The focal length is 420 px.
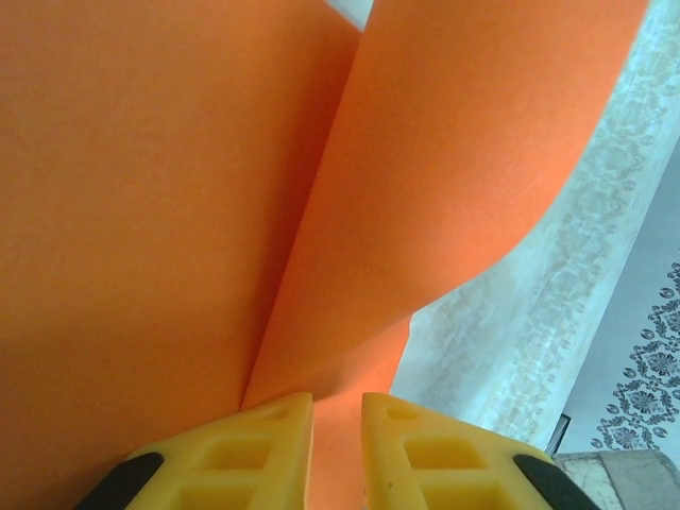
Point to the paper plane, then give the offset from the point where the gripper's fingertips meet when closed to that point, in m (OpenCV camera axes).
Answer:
(159, 213), offset (-0.023, -0.040, -0.040)

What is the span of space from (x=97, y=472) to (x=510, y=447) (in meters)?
0.064

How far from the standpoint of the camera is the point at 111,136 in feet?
0.157

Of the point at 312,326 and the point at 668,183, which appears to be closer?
the point at 312,326

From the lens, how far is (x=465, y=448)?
2.67 inches

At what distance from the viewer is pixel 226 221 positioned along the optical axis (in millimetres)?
62

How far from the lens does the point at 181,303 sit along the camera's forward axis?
0.200ft

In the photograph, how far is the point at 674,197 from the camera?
499 mm

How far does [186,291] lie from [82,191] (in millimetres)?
20

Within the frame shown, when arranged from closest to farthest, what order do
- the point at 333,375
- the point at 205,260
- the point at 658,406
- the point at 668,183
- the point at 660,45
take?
the point at 205,260
the point at 333,375
the point at 660,45
the point at 668,183
the point at 658,406

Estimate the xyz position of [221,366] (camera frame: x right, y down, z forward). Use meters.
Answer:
(-0.019, 0.018, 0.070)

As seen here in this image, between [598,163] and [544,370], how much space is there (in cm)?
16.9

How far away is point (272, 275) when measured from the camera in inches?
2.85

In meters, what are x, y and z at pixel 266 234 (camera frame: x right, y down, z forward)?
(-0.011, -0.004, 0.068)

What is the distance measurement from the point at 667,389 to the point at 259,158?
26.79 inches

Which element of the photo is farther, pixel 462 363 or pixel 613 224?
pixel 613 224

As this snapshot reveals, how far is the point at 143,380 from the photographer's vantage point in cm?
6.1

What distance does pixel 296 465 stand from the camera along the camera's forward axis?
0.210 feet
